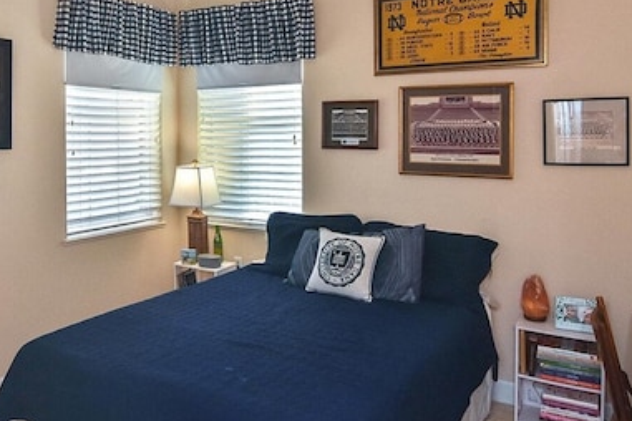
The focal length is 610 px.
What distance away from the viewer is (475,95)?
3.53 meters

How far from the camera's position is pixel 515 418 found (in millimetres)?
3325

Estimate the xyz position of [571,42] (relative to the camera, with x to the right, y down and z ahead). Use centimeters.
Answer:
(131, -88, 329)

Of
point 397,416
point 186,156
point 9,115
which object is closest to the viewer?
point 397,416

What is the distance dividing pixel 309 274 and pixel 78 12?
2.08 metres

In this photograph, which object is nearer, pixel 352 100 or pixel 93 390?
pixel 93 390

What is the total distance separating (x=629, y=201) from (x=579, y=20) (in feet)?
3.11

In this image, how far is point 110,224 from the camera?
3985 mm

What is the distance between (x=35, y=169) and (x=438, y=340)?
241 cm

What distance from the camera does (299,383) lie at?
7.15 feet

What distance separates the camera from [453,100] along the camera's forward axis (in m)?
3.58

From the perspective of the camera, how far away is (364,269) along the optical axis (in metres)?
3.26

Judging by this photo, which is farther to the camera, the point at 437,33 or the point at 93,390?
the point at 437,33

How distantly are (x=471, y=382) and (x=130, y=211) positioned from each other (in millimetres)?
2440

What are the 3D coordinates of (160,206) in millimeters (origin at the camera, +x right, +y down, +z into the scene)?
(-1148, -31, 4371)

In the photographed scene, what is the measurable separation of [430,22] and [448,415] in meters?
2.17

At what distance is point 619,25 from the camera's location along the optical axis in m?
3.17

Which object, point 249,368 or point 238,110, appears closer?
point 249,368

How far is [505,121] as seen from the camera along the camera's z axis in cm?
346

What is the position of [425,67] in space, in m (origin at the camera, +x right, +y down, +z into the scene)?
(0.63, -0.85, 3.64)

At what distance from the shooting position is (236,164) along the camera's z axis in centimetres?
434

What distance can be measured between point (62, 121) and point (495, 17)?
8.51ft

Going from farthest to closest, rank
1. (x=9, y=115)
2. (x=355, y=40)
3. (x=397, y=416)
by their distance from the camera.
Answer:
(x=355, y=40) → (x=9, y=115) → (x=397, y=416)
